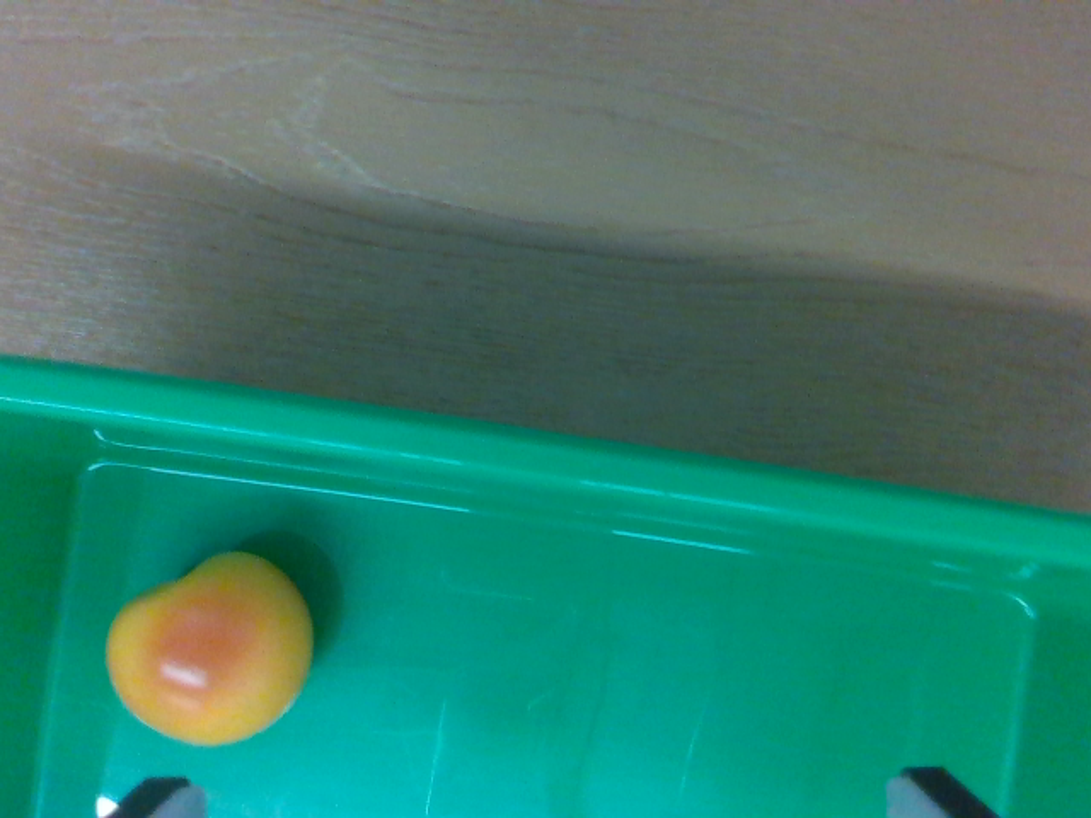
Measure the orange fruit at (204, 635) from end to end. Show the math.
Real span ~ 5.4 cm
Opposite edges: (175, 581), (256, 732)
Span in pixels = sqrt((256 - 175)**2 + (732 - 581)**2) = 171 px
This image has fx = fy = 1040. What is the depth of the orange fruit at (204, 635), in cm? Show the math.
Distance from the camera = focal length * real span / span in pixels = 1040 * 5.4 / 171 = 32.8 cm
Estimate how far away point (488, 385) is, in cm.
37.6
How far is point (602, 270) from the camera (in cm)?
37.6
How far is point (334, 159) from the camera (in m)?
0.372
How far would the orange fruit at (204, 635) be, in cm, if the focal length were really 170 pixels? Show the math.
Distance from the camera = focal length * real span / span in pixels = 170 * 5.4 / 171 = 5.4 cm
